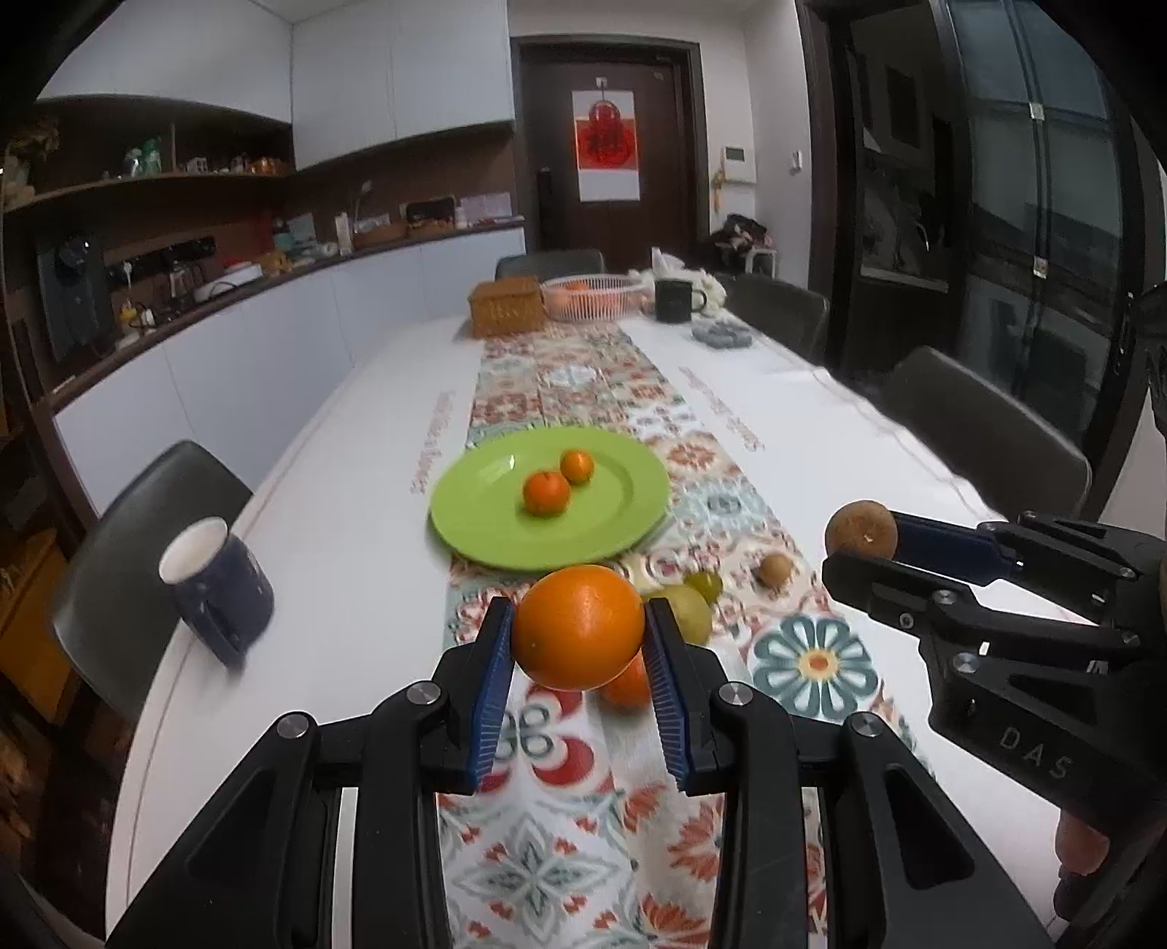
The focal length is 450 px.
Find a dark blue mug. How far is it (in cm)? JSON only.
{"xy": [216, 585], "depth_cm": 25.2}
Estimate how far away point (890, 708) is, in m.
0.216
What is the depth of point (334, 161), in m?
1.386
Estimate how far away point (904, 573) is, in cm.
10.3
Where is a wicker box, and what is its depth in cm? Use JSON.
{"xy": [508, 307], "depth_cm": 89.2}
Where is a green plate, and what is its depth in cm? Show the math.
Position in the image: (621, 512)
Edges: (429, 513), (670, 486)
Size in pixels = √((670 - 429)² + (513 - 486)²) = 243 px
Real size ≈ 21.7 cm
Depth = focal length · real size / size in pixels = 450 · 21.7 / 243 = 40.2 cm
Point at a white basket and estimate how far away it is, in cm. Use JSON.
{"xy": [595, 296], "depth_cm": 93.0}
